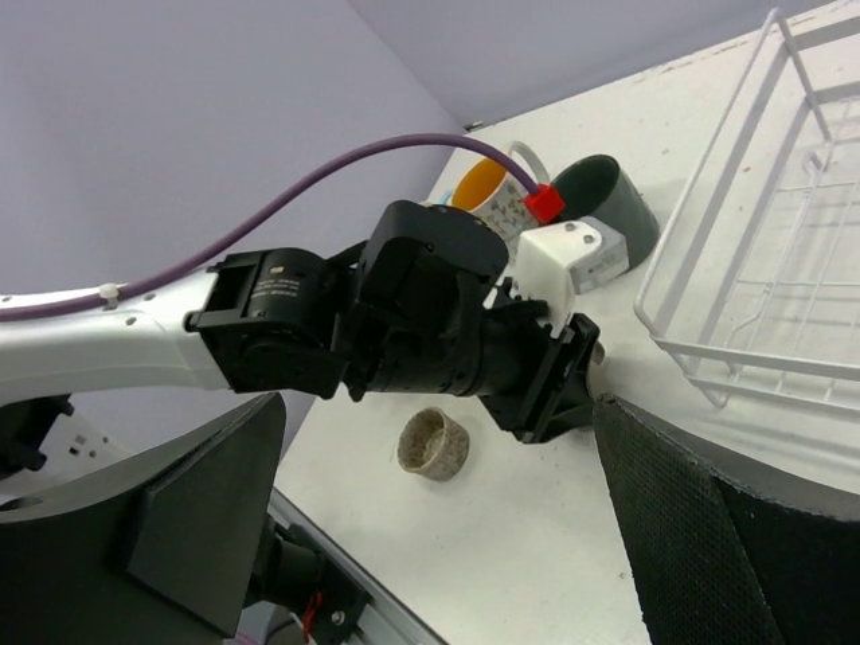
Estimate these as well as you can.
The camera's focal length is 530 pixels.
Moving the speckled cup at <434, 442> only sideways to close the gap with the black cup at <595, 188>, does it go right or left?
right
If a laser pointer's dot moved from the black cup at <595, 188> to the speckled cup at <434, 442> on a screen displaying this picture, would it travel left or right?
left
Using the usual image convention with the origin at the top-left corner, which has a smaller row index: the black cup at <595, 188> or the speckled cup at <434, 442>?
the black cup
